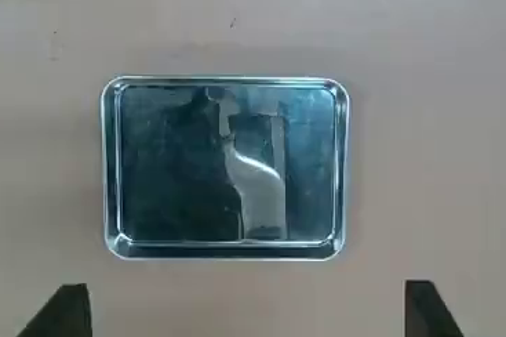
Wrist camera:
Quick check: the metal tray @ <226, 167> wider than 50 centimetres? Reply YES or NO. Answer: NO
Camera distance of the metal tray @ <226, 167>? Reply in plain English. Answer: The depth of the metal tray @ <226, 167> is 23.2 inches.
